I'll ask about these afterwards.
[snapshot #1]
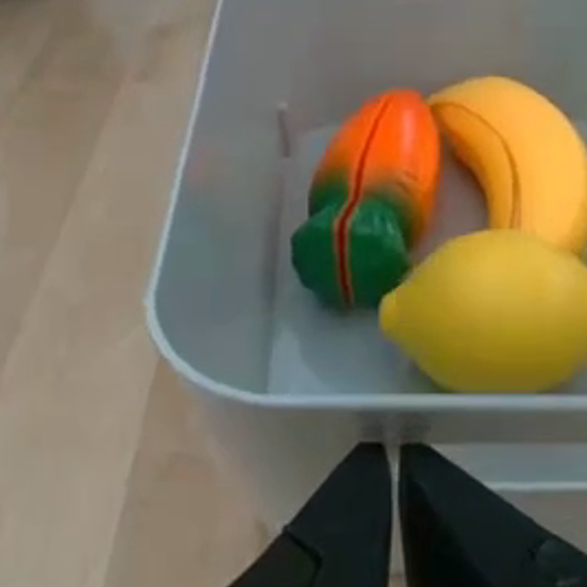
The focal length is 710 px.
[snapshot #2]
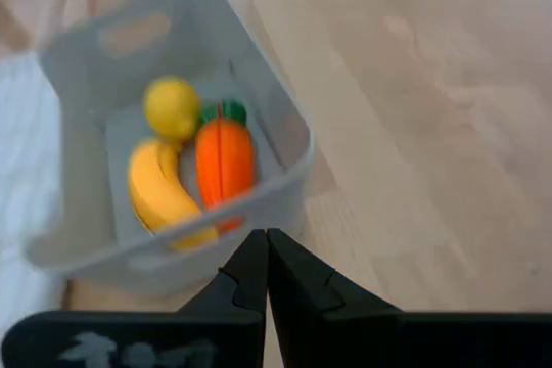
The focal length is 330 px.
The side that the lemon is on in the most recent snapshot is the left.
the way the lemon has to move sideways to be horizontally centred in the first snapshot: left.
